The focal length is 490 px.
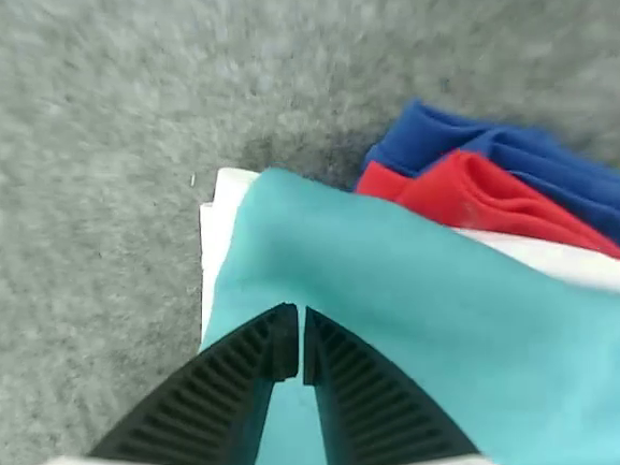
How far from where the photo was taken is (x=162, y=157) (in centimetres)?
17.3

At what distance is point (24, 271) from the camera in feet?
0.60

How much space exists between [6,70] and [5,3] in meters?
0.02

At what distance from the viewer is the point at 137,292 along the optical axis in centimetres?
18.8

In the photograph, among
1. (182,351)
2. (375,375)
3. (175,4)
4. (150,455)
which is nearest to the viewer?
(150,455)

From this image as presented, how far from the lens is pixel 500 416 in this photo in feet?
0.44

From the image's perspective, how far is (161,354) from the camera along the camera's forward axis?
0.647 ft

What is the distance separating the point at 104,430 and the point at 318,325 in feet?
0.45

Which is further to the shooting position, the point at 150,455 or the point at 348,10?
the point at 348,10

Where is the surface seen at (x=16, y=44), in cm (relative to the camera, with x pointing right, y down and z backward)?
(-9.5, -6.1, -16.0)

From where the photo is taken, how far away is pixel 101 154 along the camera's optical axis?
0.563ft

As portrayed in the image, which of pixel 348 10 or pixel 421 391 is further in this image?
pixel 348 10

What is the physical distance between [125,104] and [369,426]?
0.13m

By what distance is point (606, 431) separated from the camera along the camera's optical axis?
136 millimetres

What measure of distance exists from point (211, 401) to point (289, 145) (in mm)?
102

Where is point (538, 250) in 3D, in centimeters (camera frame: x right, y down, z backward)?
(7.0, 0.6, -14.8)

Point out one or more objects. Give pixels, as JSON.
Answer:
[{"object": "teal shirt", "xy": [442, 328]}]

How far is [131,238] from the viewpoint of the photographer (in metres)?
0.18
